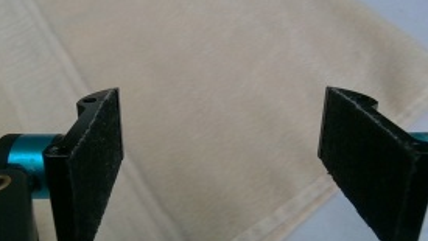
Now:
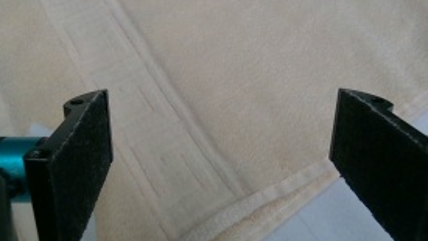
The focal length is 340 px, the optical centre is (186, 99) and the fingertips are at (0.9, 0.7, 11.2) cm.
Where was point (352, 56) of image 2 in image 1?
[305, 97]
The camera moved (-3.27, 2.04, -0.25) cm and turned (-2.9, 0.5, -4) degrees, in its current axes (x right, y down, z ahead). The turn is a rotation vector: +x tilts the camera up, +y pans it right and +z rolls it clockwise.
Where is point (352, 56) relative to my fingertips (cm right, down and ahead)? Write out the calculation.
Match in image 1: (305, 97)
Lens distortion: small
Corrected for the turn = (305, 97) rotated by (2.9, -0.5, 4) degrees = (302, 88)
Shift in x = 302 - 352 = -50 px
Pixels from centre = 302 - 186 = 116 px
Depth = (focal length × move right - pixels from centre × move ahead) / shift = (340 × (-3.27) - 116 × (-0.25)) / (-50) = (-1111.8 - (-29)) / (-50) = -1082.8 / (-50) = 21.7 cm
Right of the camera = (x - centre x) × depth / focal length = (352 - 186) × 21.7 / 340 = 10.6 cm
Down from the camera = (y - centre y) × depth / focal length = (56 - 99) × 21.7 / 340 = -2.7 cm
Offset = (right, down, depth) - fingertips = (10.6, -2.7, 21.7) - (0.9, 0.7, 11.2) = (9.7, -3.4, 10.5) cm
Is that point where the fingertips would close? no
